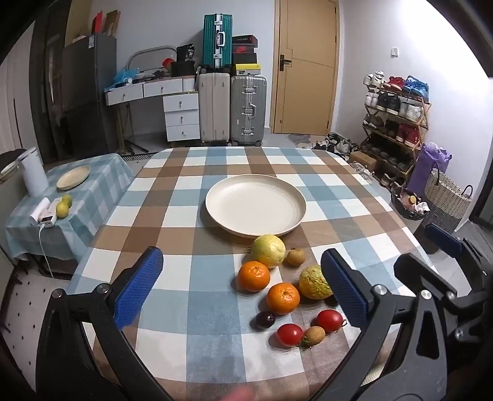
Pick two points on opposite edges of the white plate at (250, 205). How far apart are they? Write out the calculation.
True span ≈ 20.0 cm
Edges: (205, 205), (306, 205)
Apparent span = 306 − 205 = 101 px
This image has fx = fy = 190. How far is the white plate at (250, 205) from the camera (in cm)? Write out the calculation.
Distance = focal length × true span ÷ apparent span = 190 × 20.0 ÷ 101 = 37.6 cm
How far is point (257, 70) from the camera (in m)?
1.68
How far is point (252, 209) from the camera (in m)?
0.39
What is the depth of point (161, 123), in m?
2.13
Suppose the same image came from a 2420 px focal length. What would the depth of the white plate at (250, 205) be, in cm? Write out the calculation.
Distance = focal length × true span ÷ apparent span = 2420 × 20.0 ÷ 101 = 479.2 cm
